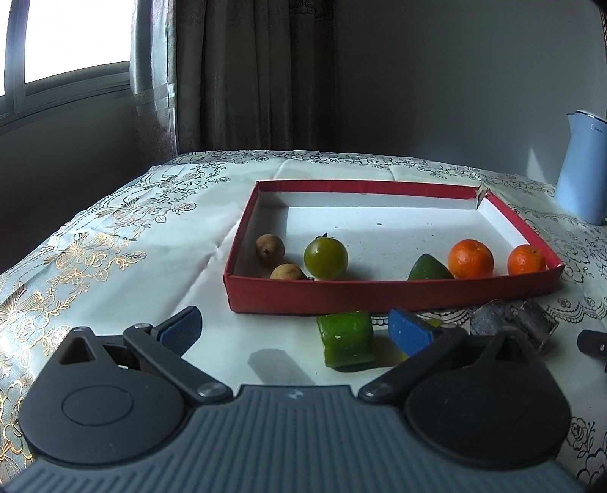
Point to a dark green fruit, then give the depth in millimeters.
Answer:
[429, 269], 195 millimeters

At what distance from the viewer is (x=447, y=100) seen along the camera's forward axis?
944mm

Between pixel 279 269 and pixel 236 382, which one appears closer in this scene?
pixel 236 382

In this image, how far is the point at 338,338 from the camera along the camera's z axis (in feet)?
0.479

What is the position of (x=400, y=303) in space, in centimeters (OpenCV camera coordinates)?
(7.4, 4.5, 18.7)

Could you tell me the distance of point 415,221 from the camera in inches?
12.41

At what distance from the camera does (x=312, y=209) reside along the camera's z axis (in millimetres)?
339

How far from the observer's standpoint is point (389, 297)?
0.182 meters

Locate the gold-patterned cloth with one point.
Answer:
(76, 258)

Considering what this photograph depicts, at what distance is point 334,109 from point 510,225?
113.0 centimetres

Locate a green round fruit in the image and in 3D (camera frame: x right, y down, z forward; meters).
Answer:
[325,257], at (0.022, 0.013, 0.211)

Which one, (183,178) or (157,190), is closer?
(157,190)

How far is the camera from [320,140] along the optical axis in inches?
49.10

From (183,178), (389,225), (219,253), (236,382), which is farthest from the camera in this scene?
(183,178)

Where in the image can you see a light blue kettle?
(584, 167)

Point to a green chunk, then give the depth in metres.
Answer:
(346, 338), 0.145 metres

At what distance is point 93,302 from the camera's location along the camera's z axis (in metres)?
0.196

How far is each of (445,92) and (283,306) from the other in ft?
3.849

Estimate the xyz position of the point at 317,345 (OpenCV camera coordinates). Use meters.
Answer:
(0.014, 0.068, 0.173)

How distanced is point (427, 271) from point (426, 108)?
1100mm

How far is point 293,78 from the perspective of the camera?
1.021 m

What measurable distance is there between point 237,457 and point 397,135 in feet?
4.222

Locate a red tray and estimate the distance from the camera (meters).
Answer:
(391, 294), 0.181 meters
